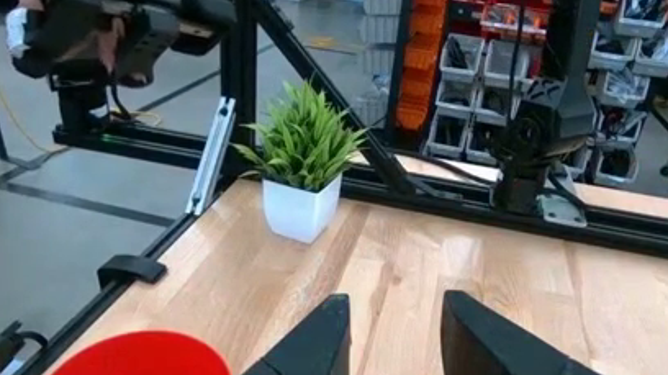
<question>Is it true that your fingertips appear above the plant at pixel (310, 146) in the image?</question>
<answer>No.</answer>
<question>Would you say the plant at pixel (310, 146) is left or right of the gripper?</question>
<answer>Left.</answer>
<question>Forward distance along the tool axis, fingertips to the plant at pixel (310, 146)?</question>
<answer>About 0.414 m.</answer>
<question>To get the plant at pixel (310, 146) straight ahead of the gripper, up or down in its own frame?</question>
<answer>Down.</answer>
